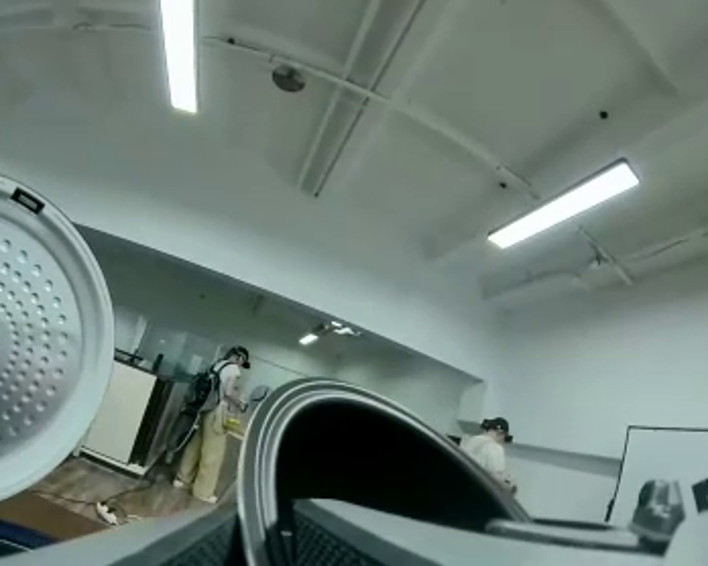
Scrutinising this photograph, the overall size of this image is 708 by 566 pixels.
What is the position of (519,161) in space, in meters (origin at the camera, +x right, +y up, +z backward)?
(1.340, 0.980, -2.468)

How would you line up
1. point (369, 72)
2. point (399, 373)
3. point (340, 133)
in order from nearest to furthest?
1. point (369, 72)
2. point (340, 133)
3. point (399, 373)

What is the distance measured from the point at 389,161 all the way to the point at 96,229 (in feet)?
9.460

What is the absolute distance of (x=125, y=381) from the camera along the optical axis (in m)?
2.046

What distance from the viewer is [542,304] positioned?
348.8 cm

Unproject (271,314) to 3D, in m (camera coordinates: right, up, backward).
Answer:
(-1.493, -0.562, -5.516)

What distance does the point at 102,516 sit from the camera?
3.468 feet

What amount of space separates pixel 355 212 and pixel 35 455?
3502 millimetres

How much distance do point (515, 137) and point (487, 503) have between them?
2707mm

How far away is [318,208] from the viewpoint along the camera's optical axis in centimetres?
335.1

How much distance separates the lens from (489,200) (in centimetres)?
289.9

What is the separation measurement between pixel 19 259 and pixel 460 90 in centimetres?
259.2

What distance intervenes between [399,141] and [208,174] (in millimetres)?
1901

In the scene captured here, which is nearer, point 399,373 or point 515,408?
point 515,408

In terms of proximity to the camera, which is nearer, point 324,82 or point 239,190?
point 324,82

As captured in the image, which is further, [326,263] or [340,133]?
[326,263]

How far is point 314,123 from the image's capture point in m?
2.723

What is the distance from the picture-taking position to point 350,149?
8.946 ft

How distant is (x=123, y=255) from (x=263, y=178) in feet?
11.475

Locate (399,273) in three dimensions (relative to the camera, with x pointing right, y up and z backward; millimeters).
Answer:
(500, 103, -3509)

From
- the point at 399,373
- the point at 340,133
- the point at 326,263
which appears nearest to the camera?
the point at 340,133

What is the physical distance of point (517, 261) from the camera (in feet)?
11.274

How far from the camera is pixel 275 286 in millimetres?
2913
